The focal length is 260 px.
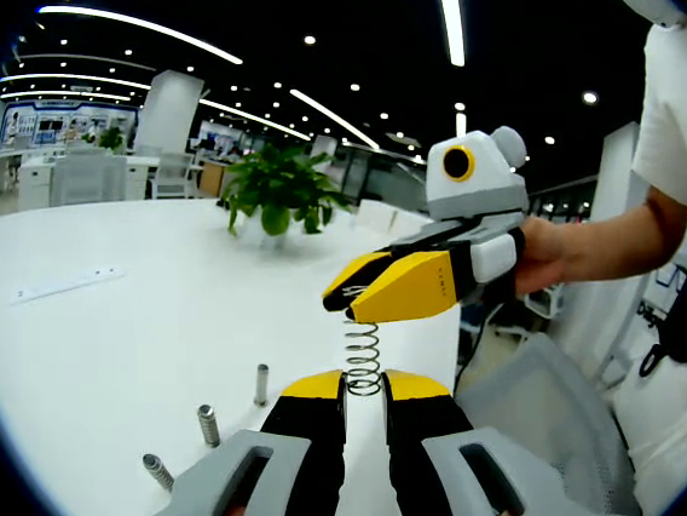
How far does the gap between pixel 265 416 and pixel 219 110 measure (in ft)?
22.728

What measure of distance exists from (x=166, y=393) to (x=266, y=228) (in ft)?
1.607

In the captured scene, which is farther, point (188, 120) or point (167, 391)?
point (188, 120)

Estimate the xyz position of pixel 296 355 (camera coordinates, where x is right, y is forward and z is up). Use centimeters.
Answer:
(-6.9, 35.1, -14.1)

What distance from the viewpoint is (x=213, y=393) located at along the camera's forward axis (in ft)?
0.778

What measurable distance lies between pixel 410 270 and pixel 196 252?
0.605 meters

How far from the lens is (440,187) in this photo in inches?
7.40

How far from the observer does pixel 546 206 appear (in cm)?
392.4

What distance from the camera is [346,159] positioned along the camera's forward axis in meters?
5.541

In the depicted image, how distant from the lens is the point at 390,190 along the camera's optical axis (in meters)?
5.517

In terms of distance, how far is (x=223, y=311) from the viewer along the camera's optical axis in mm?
390

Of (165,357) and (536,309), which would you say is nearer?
(165,357)

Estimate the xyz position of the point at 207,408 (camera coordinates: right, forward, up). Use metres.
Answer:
(-0.114, 0.163, -0.124)

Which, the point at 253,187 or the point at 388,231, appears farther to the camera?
the point at 388,231

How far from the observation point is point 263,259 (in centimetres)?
64.7

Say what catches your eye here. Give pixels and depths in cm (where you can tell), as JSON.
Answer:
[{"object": "bare pin", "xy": [261, 384], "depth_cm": 23.6}, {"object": "spring", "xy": [362, 357]}]

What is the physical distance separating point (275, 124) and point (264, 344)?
656.1cm

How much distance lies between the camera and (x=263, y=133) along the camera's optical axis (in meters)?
5.745
